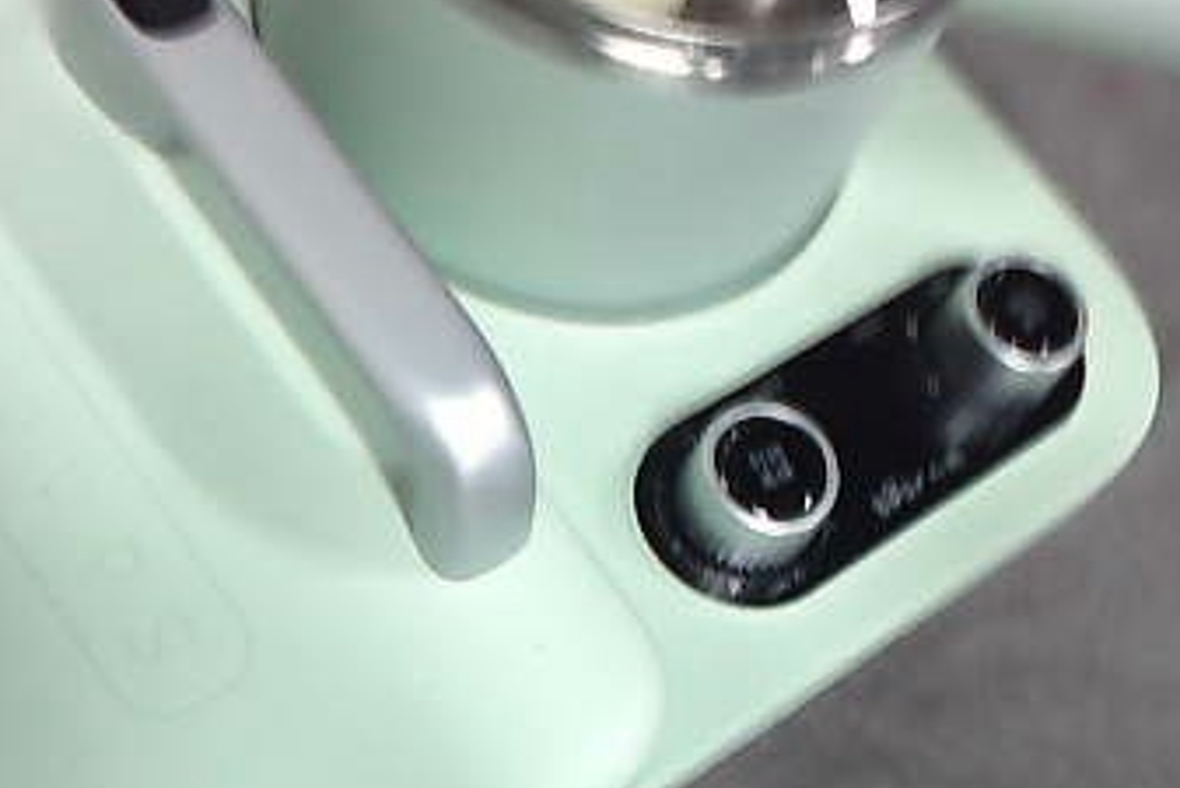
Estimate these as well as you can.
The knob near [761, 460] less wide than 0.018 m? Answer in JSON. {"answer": false}
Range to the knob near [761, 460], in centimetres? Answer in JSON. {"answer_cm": 34.8}
